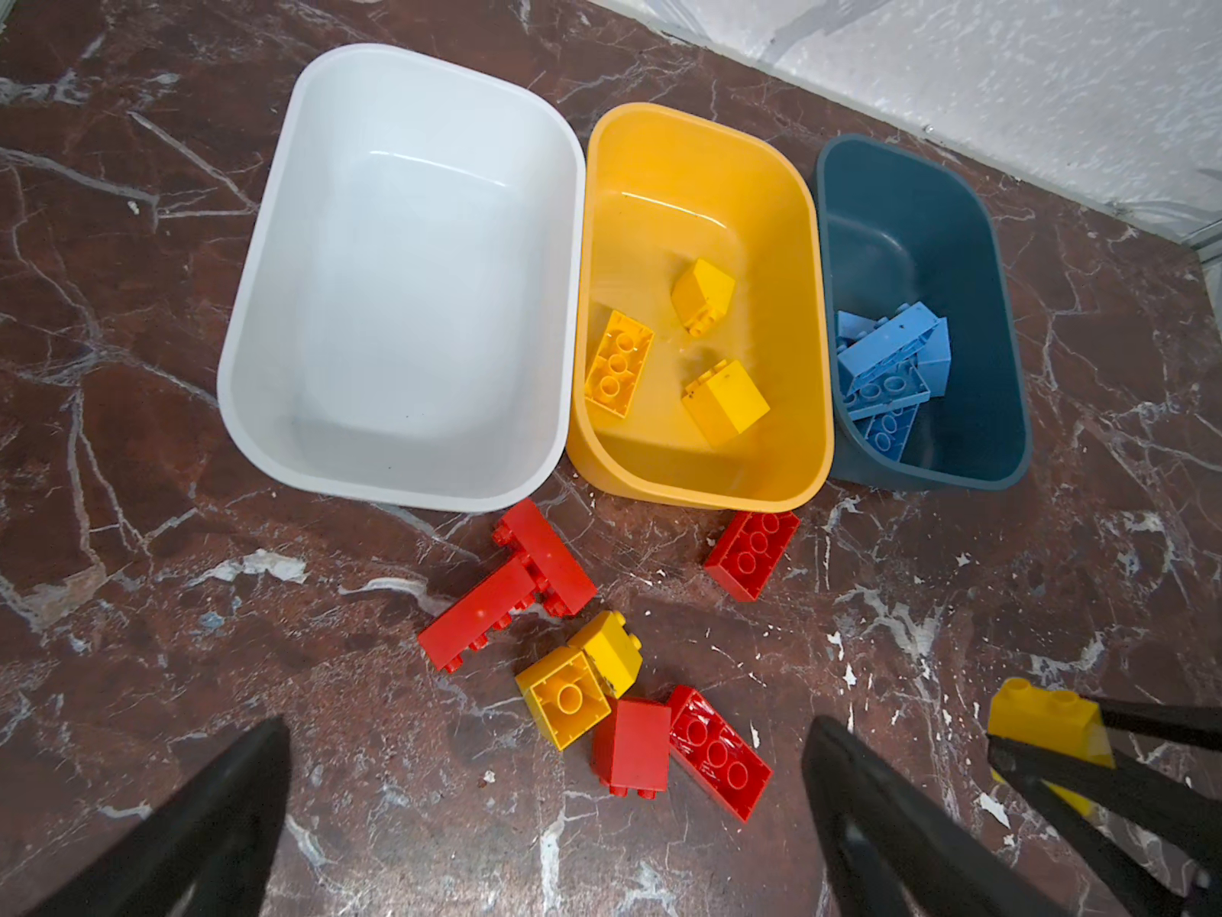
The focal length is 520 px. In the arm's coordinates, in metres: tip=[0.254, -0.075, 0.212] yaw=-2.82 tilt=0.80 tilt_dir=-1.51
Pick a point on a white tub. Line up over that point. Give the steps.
White tub: at (398, 351)
Spot straight below the gripper: (449, 673)
Error right in the image ≈ -0.037 m
Error up in the image ≈ 0.173 m
Image right, in the arm's axes = (cos(yaw), sin(yaw)) = (cos(-2.82), sin(-2.82)) = (-0.949, -0.316)
Image up, in the arm's axes = (-sin(yaw), cos(yaw)) = (0.316, -0.949)
Move = error right × image right + error up × image up = -0.037 × (-0.949, -0.316) + 0.173 × (0.316, -0.949) = (0.090, -0.152) m
Target = tip + move = (0.254, -0.075) + (0.090, -0.152) = (0.344, -0.227) m
Distance to move = √(0.090² + (-0.152)²) = 0.177 m
Lined up already (within 0.02 m)? 0.177 ≥ 0.02, so no
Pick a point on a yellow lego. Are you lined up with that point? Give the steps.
Yellow lego: at (1055, 720)
Spot straight below the gripper: (449, 673)
Error right in the image ≈ 0.240 m
Error up in the image ≈ -0.016 m
Image right, in the arm's axes = (cos(yaw), sin(yaw)) = (cos(-2.82), sin(-2.82)) = (-0.949, -0.316)
Image up, in the arm's axes = (-sin(yaw), cos(yaw)) = (0.316, -0.949)
Move = error right × image right + error up × image up = 0.240 × (-0.949, -0.316) + (-0.016) × (0.316, -0.949) = (-0.233, -0.061) m
Target = tip + move = (0.254, -0.075) + (-0.233, -0.061) = (0.021, -0.136) m
Distance to move = √((-0.233)² + (-0.061)²) = 0.241 m
Lined up (within 0.02 m)? 0.241 ≥ 0.02, so no
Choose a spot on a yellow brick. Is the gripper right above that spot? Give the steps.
Yellow brick: at (612, 647)
Spot straight below the gripper: (449, 673)
Error right in the image ≈ 0.087 m
Error up in the image ≈ 0.011 m
Image right, in the arm's axes = (cos(yaw), sin(yaw)) = (cos(-2.82), sin(-2.82)) = (-0.949, -0.316)
Image up, in the arm's axes = (-sin(yaw), cos(yaw)) = (0.316, -0.949)
Move = error right × image right + error up × image up = 0.087 × (-0.949, -0.316) + 0.011 × (0.316, -0.949) = (-0.079, -0.038) m
Target = tip + move = (0.254, -0.075) + (-0.079, -0.038) = (0.175, -0.113) m
Distance to move = √((-0.079)² + (-0.038)²) = 0.088 m
Lined up (within 0.02 m)? 0.088 ≥ 0.02, so no
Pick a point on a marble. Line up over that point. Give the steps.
Marble: at (82, 597)
Spot straight below the gripper: (449, 673)
Error right in the image ≈ -0.175 m
Error up in the image ≈ 0.035 m
Image right, in the arm's axes = (cos(yaw), sin(yaw)) = (cos(-2.82), sin(-2.82)) = (-0.949, -0.316)
Image up, in the arm's axes = (-sin(yaw), cos(yaw)) = (0.316, -0.949)
Move = error right × image right + error up × image up = -0.175 × (-0.949, -0.316) + 0.035 × (0.316, -0.949) = (0.177, 0.022) m
Target = tip + move = (0.254, -0.075) + (0.177, 0.022) = (0.431, -0.053) m
Distance to move = √(0.177² + 0.022²) = 0.178 m
Lined up already (within 0.02 m)? 0.178 ≥ 0.02, so no
